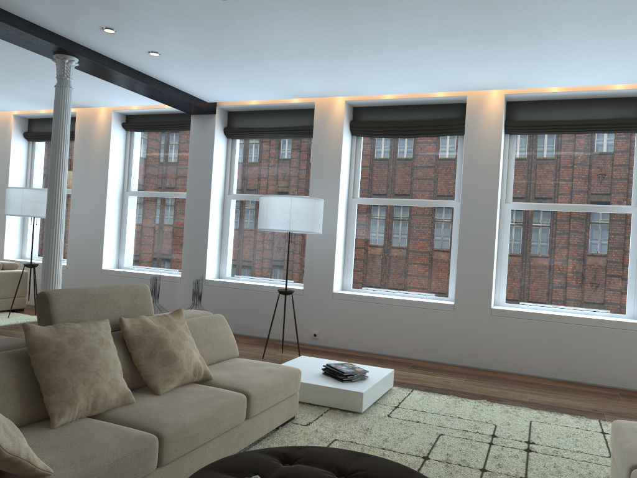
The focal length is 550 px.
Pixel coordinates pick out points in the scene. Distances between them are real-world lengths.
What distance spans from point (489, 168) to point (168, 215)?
15.0 feet

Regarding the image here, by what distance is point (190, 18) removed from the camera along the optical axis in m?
4.43

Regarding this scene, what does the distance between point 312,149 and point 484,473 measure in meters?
4.56

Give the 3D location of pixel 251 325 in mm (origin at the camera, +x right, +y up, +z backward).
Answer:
(-861, -1109, -7101)

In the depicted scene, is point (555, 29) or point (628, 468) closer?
point (628, 468)

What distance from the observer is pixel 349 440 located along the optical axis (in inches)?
139

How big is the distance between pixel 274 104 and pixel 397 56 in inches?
95.5

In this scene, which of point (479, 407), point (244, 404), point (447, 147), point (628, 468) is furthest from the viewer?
point (447, 147)

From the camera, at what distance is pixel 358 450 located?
3378mm

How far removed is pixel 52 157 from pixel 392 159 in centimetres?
380

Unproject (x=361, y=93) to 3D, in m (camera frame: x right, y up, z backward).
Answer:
(0.49, 1.66, -6.29)

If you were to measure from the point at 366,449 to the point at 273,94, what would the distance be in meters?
4.49

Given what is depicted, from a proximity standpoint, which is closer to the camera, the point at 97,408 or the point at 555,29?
the point at 97,408

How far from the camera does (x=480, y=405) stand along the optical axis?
14.9 ft

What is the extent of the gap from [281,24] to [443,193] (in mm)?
3035

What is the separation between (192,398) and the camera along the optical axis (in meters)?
2.98

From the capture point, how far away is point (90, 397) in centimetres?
258

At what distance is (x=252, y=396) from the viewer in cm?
325

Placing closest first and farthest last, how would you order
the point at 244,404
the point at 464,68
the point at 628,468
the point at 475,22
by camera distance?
the point at 628,468 → the point at 244,404 → the point at 475,22 → the point at 464,68

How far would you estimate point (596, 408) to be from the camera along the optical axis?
4728mm

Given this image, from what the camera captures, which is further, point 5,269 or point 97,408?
point 5,269

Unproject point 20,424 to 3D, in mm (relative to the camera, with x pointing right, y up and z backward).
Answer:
(-1295, -803, -2394)

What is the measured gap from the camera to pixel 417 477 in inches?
87.8
